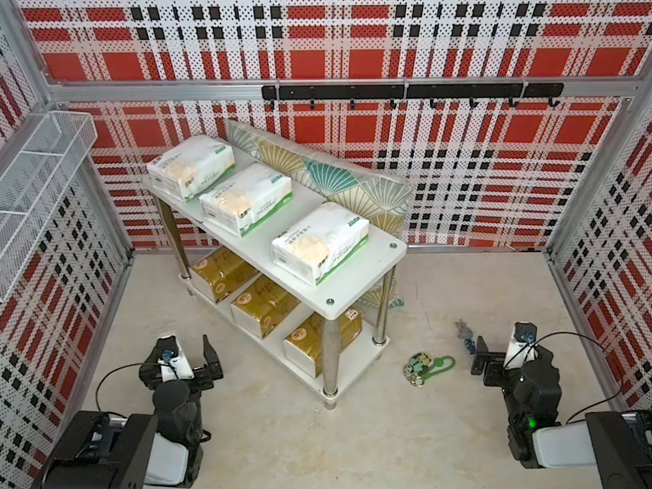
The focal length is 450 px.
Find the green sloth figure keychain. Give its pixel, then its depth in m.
(420, 367), 0.989 m
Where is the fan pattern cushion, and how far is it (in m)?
(386, 197), 0.808 m
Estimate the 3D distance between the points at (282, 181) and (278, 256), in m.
0.162
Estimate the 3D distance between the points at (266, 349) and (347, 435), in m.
0.242
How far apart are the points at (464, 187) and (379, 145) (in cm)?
25.9
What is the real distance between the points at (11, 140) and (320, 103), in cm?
59.0
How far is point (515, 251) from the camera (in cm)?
125.8
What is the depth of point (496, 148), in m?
1.057
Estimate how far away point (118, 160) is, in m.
1.067
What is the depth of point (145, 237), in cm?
126.6
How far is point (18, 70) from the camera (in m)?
0.859
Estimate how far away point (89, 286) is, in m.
1.108
